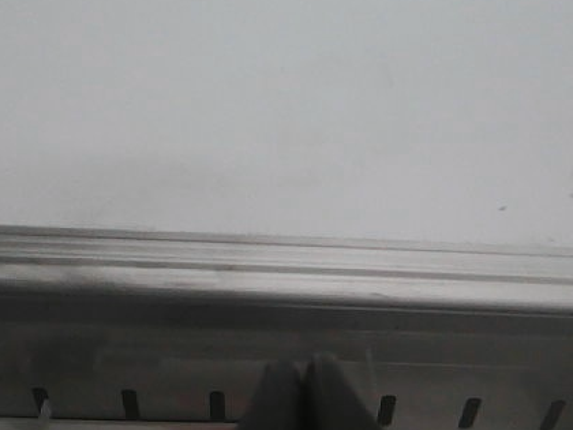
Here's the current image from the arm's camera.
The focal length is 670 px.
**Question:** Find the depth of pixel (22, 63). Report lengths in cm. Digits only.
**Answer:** 20.8

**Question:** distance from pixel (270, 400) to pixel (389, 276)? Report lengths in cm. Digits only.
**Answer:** 10.6

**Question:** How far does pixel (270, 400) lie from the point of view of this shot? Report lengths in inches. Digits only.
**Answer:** 3.8

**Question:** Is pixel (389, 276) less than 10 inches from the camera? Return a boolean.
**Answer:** true

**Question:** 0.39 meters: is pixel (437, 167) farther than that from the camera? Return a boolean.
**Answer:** false

